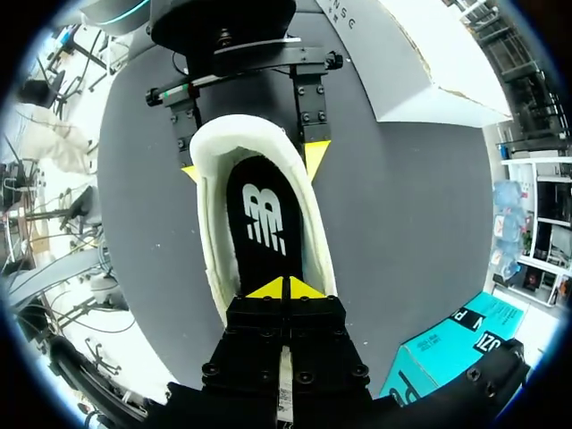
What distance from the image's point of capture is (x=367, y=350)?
21.4 centimetres

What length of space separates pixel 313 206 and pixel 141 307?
0.945 feet

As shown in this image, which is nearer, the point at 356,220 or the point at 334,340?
the point at 334,340

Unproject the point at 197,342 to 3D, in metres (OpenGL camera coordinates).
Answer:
(-0.128, -0.187, -0.198)

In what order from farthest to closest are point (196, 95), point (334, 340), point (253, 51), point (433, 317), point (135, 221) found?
point (433, 317) → point (135, 221) → point (196, 95) → point (253, 51) → point (334, 340)

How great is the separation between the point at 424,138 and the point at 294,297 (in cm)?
25.3

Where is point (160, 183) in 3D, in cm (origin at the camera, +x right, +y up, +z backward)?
(-14.6, 3.1, -18.0)

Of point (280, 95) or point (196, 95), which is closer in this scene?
point (196, 95)

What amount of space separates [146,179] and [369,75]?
0.954 feet

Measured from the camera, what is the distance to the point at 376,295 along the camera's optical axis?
206 millimetres

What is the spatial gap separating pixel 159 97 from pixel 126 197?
0.151 metres

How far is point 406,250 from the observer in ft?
0.668

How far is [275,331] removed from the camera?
2.70 inches

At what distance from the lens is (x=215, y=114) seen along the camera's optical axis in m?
0.178

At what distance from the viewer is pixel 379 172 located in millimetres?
193

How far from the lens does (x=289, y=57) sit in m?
0.096

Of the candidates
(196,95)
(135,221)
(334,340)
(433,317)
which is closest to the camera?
(334,340)

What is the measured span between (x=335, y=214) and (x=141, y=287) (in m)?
0.272

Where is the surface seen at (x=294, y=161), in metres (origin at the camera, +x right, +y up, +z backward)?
(0.003, 0.022, -0.083)

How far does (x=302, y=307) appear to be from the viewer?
0.080m

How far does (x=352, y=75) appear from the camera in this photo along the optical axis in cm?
18.3

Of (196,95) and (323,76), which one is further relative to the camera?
(323,76)

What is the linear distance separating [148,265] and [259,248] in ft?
0.550
